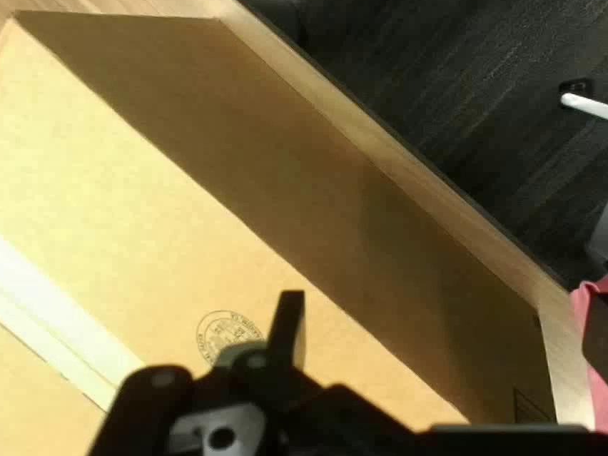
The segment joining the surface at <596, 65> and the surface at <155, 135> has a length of 107 cm.
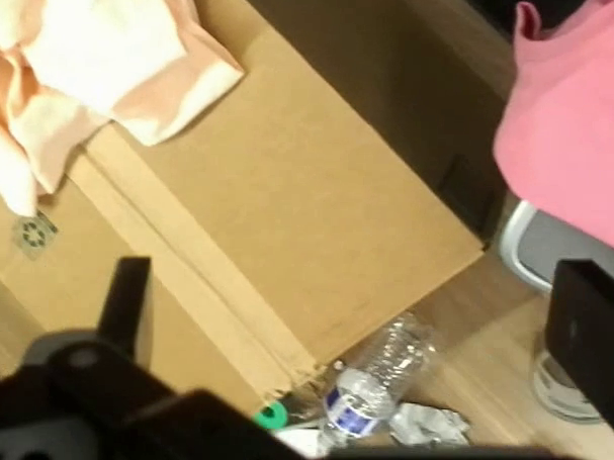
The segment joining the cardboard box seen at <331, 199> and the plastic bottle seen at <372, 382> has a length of 37 cm.
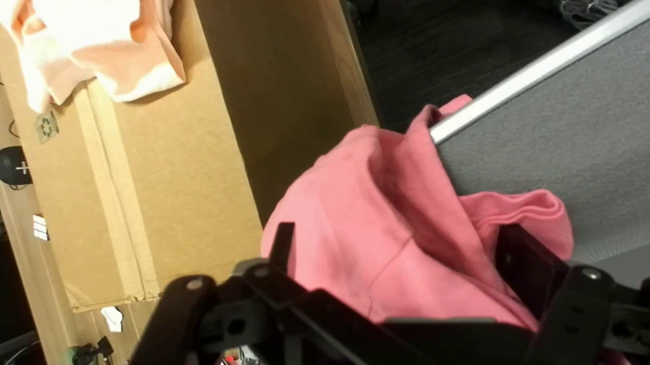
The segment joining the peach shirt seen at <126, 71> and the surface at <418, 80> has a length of 103 cm.
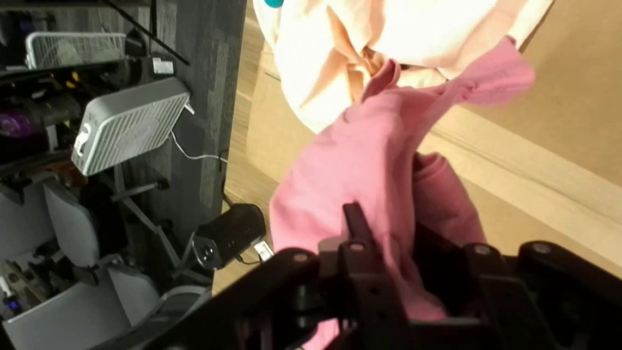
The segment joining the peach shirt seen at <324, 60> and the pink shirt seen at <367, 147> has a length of 25 cm.
